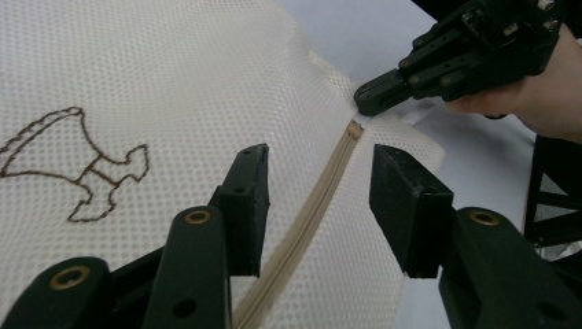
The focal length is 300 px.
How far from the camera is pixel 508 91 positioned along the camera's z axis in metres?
0.221

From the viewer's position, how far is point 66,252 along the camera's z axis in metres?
0.122

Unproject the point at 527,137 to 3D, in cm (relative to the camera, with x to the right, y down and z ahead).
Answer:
(27.2, -3.0, 33.6)

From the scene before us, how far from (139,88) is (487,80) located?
238 mm

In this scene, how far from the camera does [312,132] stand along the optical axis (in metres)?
0.209

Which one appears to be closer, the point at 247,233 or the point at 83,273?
the point at 83,273

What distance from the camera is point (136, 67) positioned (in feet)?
0.641

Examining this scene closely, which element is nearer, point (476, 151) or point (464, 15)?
point (464, 15)

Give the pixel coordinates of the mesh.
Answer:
[74,161]

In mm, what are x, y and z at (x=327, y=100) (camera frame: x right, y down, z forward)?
(30, -50, 235)

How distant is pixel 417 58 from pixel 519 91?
0.254 ft

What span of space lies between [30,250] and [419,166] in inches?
5.97

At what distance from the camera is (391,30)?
0.335 metres

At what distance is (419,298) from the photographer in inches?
7.89

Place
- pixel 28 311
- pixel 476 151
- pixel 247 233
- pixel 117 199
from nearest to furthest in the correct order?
pixel 28 311 < pixel 247 233 < pixel 117 199 < pixel 476 151

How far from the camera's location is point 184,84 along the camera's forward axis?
0.199 metres

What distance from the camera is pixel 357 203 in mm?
207

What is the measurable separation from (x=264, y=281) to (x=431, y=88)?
18.1cm
